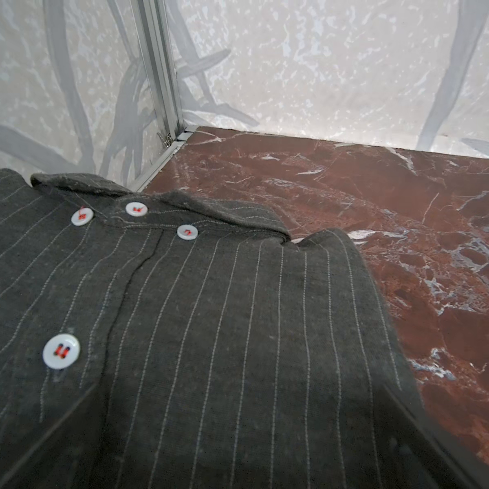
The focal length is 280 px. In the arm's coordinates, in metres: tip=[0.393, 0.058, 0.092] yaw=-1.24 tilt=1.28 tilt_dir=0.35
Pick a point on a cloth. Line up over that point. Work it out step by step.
Cloth: pixel (232, 330)
Going straight down, the gripper lands at: (239, 420)
Error right in the image ≈ -0.003 m
Error up in the image ≈ 0.035 m
Image right, in the arm's axes = (cos(yaw), sin(yaw)) = (cos(-1.24), sin(-1.24)) = (0.325, -0.946)
Image up, in the arm's axes = (-sin(yaw), cos(yaw)) = (0.946, 0.325)
Move = error right × image right + error up × image up = -0.003 × (0.325, -0.946) + 0.035 × (0.946, 0.325) = (0.032, 0.014) m
Goal = tip + move = (0.393, 0.058) + (0.032, 0.014) = (0.425, 0.072) m
Length of the move = √(0.032² + 0.014²) = 0.035 m
Already lined up (within 0.02 m)? 0.035 ≥ 0.02, so no
